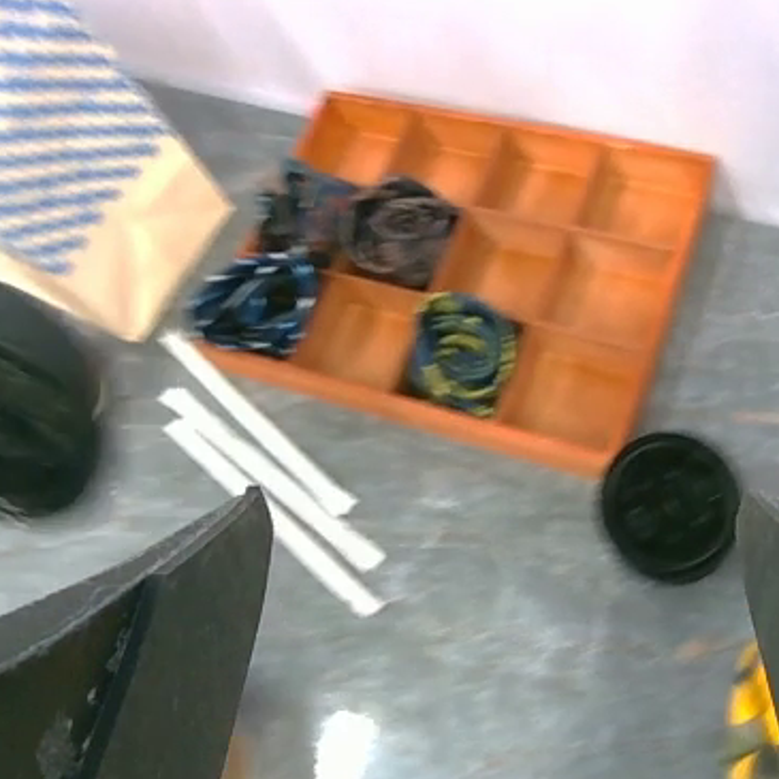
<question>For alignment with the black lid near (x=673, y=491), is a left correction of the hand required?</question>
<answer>No</answer>
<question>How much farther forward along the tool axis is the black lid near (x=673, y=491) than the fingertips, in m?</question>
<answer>In the gripper's forward direction, the gap from the tips to the black lid near (x=673, y=491) measures 0.214 meters.</answer>
